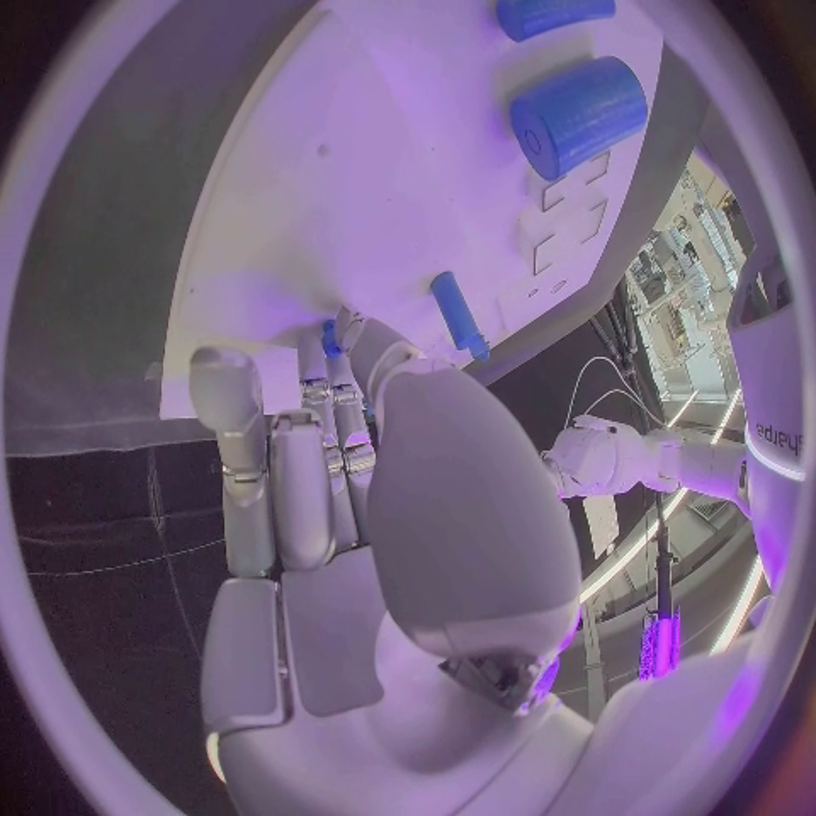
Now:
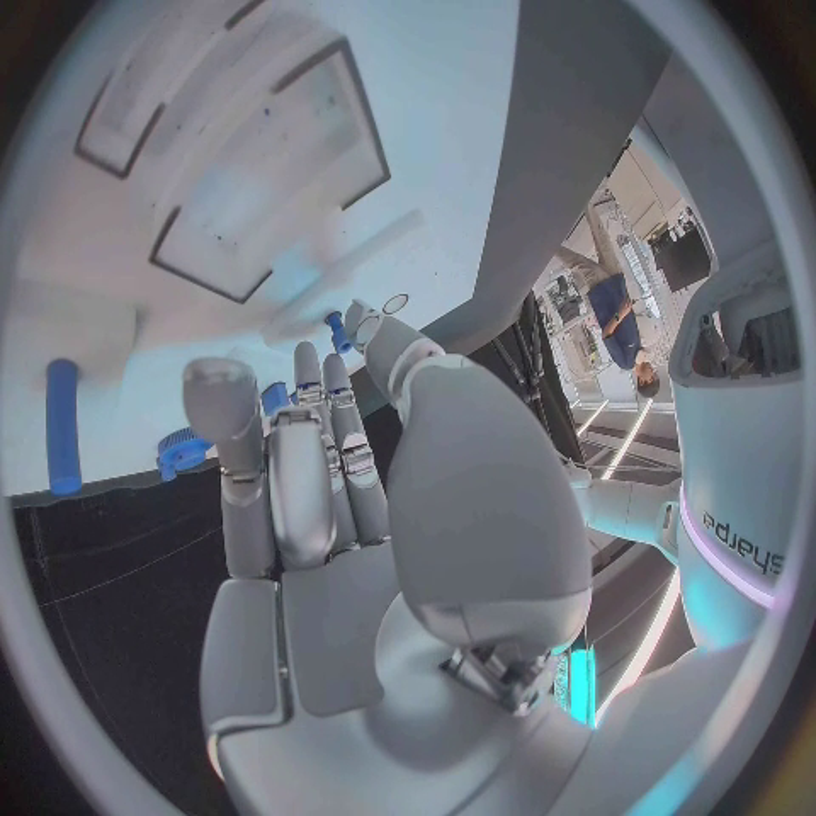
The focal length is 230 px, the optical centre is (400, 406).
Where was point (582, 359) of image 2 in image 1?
[670, 343]
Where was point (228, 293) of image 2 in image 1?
[535, 266]
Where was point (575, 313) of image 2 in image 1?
[660, 292]
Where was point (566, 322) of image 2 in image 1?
[652, 302]
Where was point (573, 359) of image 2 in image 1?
[661, 343]
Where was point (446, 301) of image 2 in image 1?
[576, 283]
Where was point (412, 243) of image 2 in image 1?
[577, 249]
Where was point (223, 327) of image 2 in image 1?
[492, 285]
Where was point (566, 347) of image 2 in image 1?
[653, 330]
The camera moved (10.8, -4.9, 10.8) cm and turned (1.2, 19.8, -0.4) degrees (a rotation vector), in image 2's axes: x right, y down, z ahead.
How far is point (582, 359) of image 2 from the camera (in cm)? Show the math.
In image 1: (670, 343)
Lens distortion: too large to triangulate
Depth ≈ 268.2 cm
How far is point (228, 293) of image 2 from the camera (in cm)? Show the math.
In image 1: (535, 266)
Lens distortion: too large to triangulate
Depth ≈ 6.4 cm
